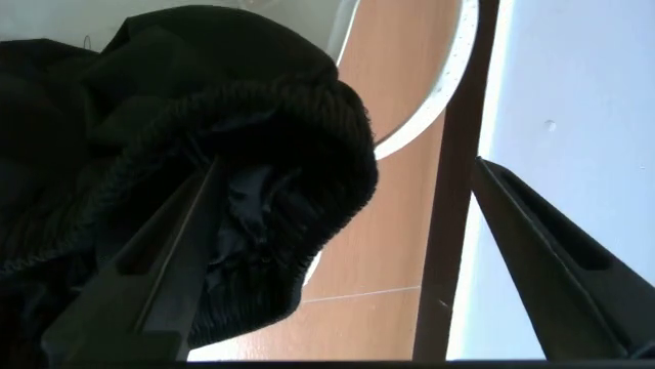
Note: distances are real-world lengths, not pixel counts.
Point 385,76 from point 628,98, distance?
34.7 cm
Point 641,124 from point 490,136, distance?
20.6 cm
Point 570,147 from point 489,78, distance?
19.2 cm
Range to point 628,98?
39.6 cm
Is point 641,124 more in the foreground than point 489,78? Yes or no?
yes
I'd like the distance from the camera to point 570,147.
45.2 cm
